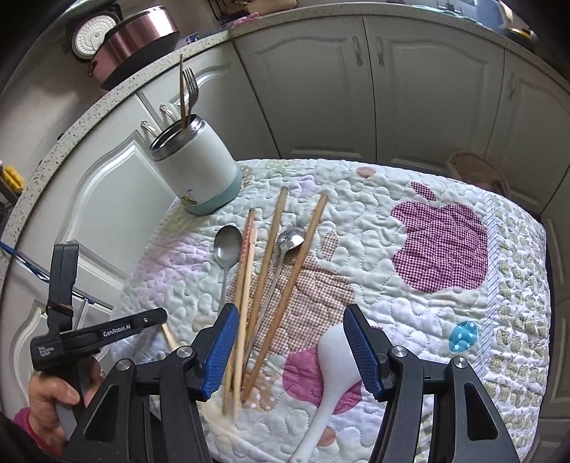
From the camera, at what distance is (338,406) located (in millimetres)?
151

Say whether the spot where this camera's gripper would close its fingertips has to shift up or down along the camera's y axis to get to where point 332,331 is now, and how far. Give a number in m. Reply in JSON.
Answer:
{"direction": "down", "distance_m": 0.032}

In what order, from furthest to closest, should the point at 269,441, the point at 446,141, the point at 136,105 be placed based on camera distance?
the point at 446,141 > the point at 136,105 > the point at 269,441

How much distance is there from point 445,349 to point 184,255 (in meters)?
0.33

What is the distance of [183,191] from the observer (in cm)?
27.1

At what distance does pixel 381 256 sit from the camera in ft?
0.68

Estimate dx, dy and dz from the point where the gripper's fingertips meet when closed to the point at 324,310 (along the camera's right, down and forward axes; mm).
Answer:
(33, 17, 69)

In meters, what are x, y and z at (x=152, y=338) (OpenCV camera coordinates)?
(-0.174, 0.111, 0.232)

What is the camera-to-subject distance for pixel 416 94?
1.582 ft

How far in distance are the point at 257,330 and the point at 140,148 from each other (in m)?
0.50

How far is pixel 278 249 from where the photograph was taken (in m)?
0.24

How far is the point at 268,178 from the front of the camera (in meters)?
0.31

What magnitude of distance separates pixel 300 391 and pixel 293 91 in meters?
0.88

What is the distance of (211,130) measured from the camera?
0.825 ft

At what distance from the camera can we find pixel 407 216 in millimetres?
220

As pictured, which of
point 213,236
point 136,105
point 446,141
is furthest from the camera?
point 446,141

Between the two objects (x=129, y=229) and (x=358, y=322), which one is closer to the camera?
(x=358, y=322)

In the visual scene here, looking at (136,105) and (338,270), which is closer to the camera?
(338,270)

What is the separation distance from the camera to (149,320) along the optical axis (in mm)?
203

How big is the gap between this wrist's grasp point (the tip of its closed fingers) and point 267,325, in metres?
0.09

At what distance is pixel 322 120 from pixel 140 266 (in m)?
0.80

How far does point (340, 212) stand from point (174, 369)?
227mm

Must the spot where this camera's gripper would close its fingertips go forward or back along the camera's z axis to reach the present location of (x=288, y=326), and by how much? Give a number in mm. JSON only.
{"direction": "forward", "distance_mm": 70}

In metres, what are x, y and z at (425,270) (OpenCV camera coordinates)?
(0.136, 0.017, 0.186)

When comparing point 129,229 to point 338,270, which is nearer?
point 338,270

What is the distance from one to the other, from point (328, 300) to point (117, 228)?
1.594 ft

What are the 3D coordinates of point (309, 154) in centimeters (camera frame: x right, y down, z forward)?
(10.5, -45.5, 93.6)
